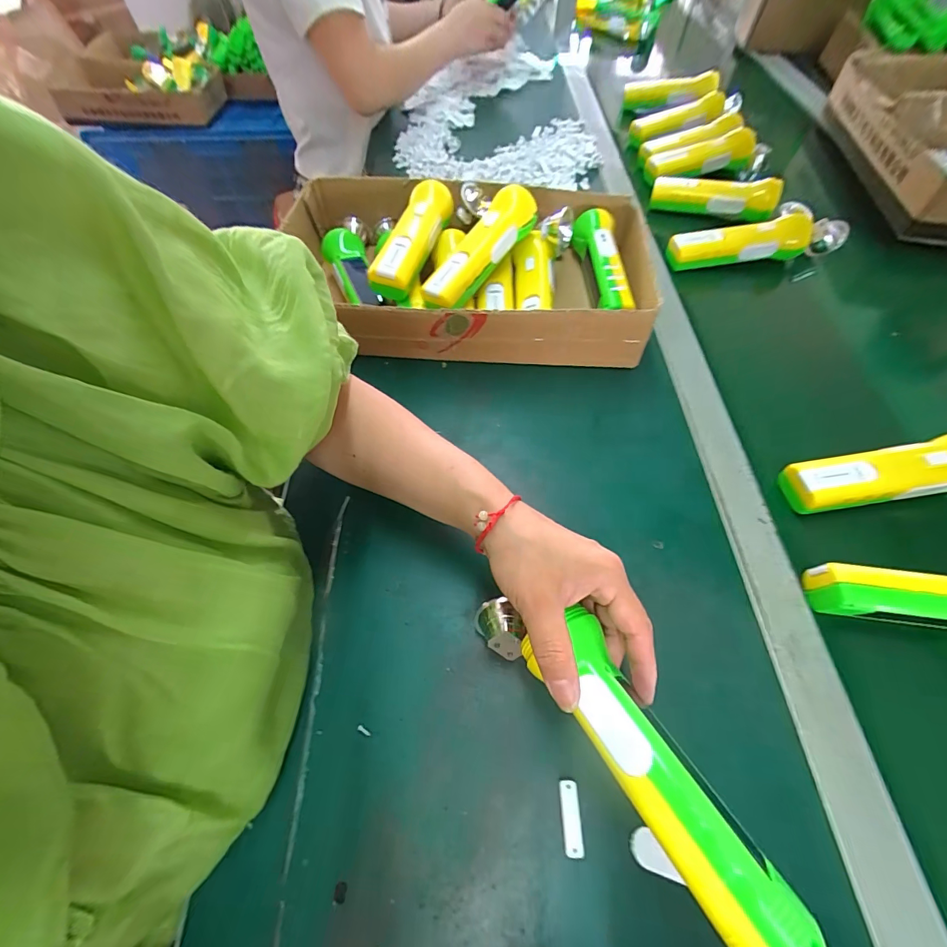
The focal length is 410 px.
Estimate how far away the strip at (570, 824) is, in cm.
25.8
